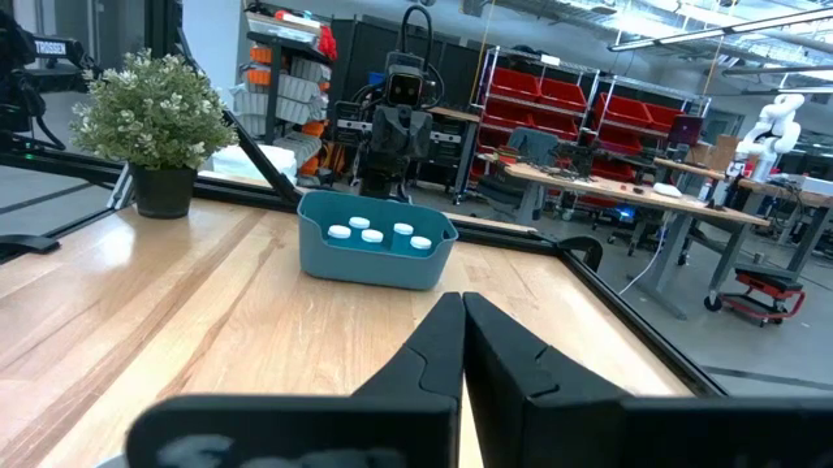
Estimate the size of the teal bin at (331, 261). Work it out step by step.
True size ≈ 18.4 cm
Edge pixels: (300, 231), (449, 252)
Apparent size = √((449 − 300)² + (252 − 231)²) = 150 px
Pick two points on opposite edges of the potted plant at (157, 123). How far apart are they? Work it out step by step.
True size ≈ 16.0 cm
Edge pixels: (119, 160), (206, 78)
Apparent size = √((206 − 119)² + (160 − 78)²) = 120 px
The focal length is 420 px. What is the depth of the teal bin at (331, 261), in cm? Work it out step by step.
Depth = focal length × true size ÷ apparent size = 420 × 18.4 ÷ 150 = 51.5 cm
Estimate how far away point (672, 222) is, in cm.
318.8
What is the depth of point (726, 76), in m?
4.953
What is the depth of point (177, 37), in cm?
63.3
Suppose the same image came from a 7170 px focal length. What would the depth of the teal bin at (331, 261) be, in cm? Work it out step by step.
Depth = focal length × true size ÷ apparent size = 7170 × 18.4 ÷ 150 = 879.5 cm
